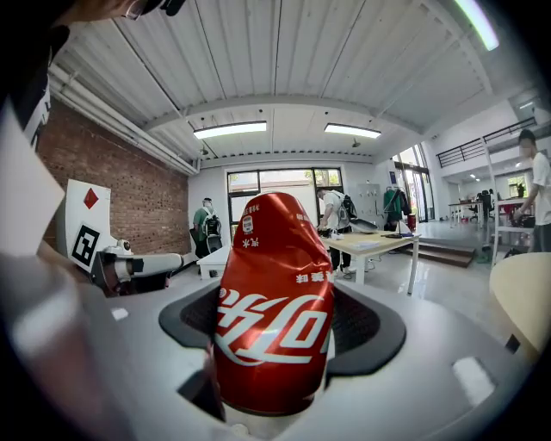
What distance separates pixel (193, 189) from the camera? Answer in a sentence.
The camera depth at pixel (193, 189) is 3.2 metres.

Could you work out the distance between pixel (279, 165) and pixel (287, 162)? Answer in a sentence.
Measured point to point, pixel (279, 165) and pixel (287, 162) are 0.3 metres apart.

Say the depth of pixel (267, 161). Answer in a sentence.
The distance between the lens and pixel (267, 161) is 3.4 metres.

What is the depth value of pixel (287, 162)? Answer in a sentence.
The distance from the camera to pixel (287, 162) comes out to 3.4 metres.

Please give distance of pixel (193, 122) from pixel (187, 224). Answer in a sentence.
The distance separating pixel (193, 122) and pixel (187, 224) is roughly 2.5 metres.

